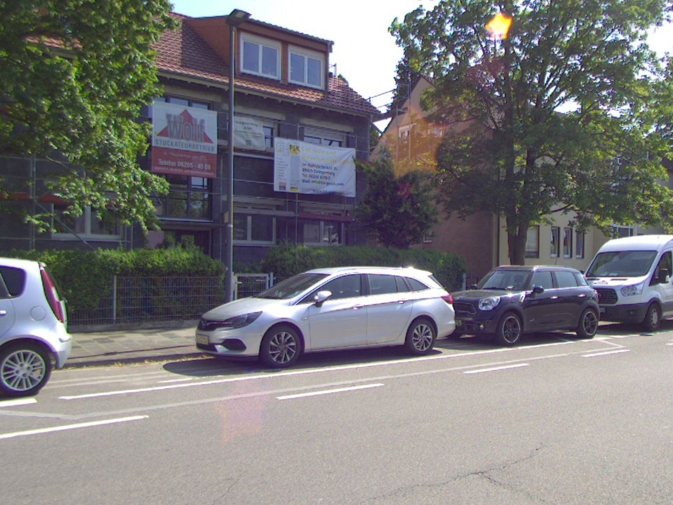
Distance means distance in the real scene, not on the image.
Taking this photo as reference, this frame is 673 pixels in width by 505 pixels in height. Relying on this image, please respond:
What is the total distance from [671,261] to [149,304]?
43.1 ft

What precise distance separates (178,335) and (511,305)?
6.50m

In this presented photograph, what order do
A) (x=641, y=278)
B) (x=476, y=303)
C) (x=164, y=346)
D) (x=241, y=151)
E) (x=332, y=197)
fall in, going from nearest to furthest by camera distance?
(x=164, y=346)
(x=476, y=303)
(x=641, y=278)
(x=241, y=151)
(x=332, y=197)

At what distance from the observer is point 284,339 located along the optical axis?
8.62 meters

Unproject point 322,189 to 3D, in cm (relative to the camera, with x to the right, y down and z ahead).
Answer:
(-52, -225, 2168)

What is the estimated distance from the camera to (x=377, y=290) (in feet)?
31.6

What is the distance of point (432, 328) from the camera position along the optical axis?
10.3 meters

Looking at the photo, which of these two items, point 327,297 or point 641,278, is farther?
point 641,278

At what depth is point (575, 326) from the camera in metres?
12.6

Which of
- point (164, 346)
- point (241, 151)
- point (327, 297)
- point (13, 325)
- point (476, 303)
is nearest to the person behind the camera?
point (13, 325)

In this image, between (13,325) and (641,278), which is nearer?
(13,325)

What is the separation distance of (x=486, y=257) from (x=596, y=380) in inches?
806

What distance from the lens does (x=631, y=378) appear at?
7.49 metres

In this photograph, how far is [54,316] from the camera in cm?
699

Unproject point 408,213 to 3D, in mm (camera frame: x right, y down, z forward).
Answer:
(2265, -1167, 18146)

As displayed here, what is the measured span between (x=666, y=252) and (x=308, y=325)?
36.5 ft

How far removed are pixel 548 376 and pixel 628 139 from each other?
1769 cm

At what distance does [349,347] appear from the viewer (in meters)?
10.3

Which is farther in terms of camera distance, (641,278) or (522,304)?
(641,278)

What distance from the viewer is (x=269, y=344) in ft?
28.2

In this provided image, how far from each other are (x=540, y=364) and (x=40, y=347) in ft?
22.1

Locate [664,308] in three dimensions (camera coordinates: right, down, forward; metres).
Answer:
(8.56, 1.39, 14.92)

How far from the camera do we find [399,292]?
10.2 metres
